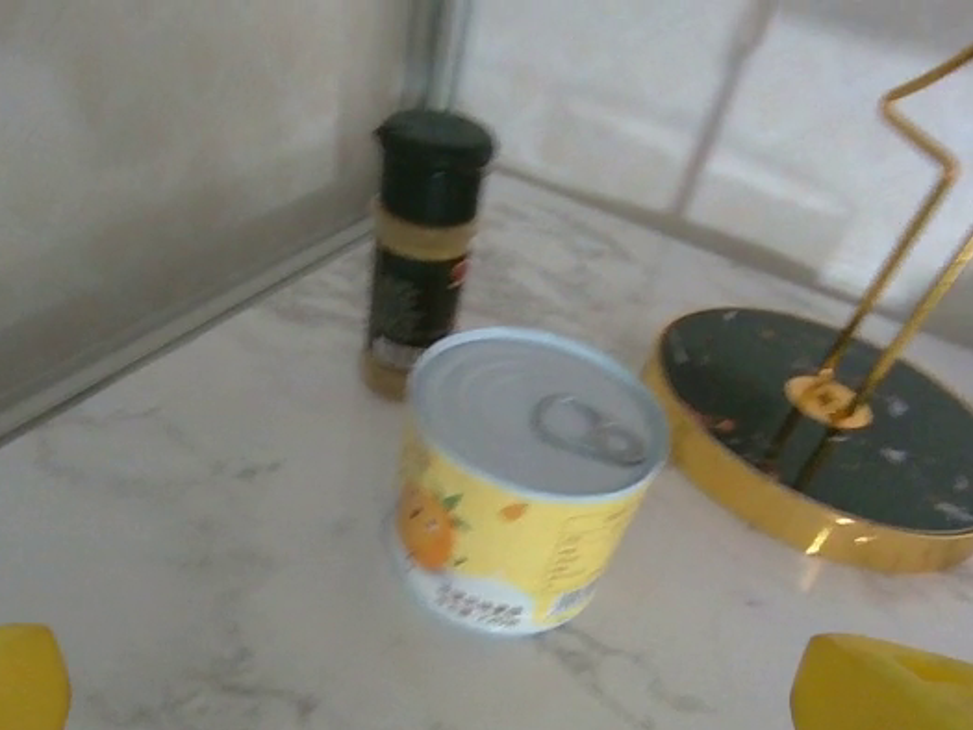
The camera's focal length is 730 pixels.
Q: What's the depth of the tin can in this frame?
A: 185 millimeters.
Q: open gripper how much for the tin can?
A: About 69 millimeters across.
